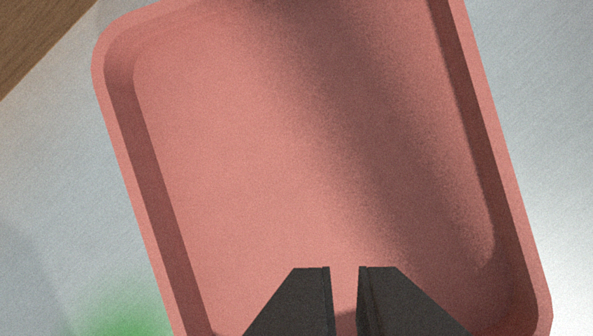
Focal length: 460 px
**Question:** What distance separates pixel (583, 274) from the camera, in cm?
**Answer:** 27.1

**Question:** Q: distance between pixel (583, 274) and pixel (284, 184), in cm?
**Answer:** 18.2

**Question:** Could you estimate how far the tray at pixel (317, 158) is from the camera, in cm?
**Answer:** 28.0

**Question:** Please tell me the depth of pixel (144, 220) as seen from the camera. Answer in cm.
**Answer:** 25.7

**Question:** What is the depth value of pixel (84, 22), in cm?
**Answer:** 29.3

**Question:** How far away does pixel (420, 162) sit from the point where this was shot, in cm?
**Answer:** 27.3

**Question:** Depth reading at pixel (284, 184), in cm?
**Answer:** 28.3

